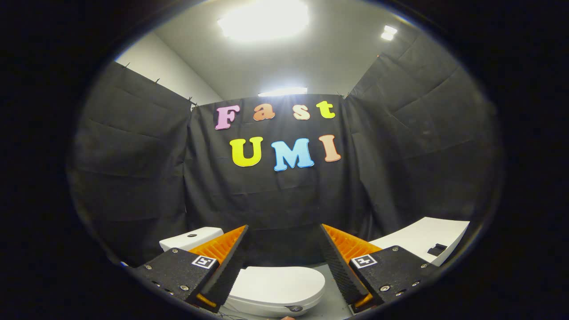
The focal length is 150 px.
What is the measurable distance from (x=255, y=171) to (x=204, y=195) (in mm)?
549

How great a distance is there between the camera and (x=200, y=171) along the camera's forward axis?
3.863 ft

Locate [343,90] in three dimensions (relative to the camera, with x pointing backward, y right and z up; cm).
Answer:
(-299.7, 135.7, 215.3)

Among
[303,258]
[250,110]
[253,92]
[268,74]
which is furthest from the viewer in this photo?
[253,92]

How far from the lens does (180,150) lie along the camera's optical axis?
1.158 m

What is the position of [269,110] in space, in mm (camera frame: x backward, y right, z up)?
(-1503, -220, 718)

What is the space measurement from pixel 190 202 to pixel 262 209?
680 mm

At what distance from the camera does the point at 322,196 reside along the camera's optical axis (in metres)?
1.164

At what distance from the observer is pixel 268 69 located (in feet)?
7.527

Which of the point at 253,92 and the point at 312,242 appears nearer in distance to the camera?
the point at 312,242

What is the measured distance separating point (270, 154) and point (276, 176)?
238 mm

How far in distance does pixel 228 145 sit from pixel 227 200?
60.2 cm

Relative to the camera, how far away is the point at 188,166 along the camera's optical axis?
3.846 ft

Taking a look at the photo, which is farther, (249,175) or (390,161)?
(249,175)

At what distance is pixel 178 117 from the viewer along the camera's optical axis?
45.72 inches

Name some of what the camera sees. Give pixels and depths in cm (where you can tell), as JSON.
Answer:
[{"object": "dark cloth wall", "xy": [275, 200], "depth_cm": 115.7}, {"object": "white cistern", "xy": [191, 238]}, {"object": "small round dark fitting", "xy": [294, 308]}, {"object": "toilet lid", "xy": [278, 284]}]

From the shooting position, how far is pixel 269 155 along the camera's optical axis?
129.6cm

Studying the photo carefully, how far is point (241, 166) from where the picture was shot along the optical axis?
126.2cm
